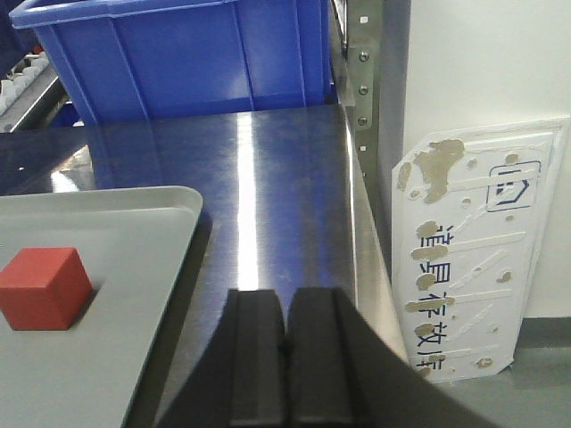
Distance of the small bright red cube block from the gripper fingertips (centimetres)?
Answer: 18 centimeters.
